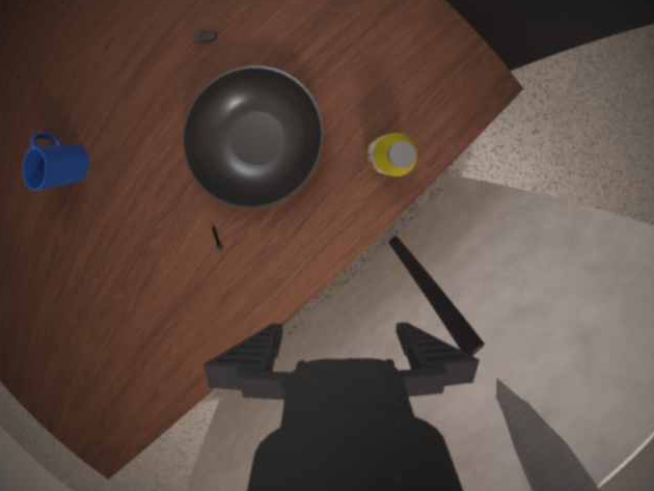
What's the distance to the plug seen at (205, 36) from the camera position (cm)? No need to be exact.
37 centimeters.
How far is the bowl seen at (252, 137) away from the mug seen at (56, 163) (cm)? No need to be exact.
31 centimeters.
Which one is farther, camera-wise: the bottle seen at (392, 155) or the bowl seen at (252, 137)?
The bowl.
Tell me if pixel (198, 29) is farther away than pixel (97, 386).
No.
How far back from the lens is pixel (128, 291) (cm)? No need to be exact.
49 centimeters.
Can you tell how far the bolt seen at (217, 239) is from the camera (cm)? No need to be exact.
46 centimeters.
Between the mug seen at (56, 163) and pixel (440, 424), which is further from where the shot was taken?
Pixel (440, 424).
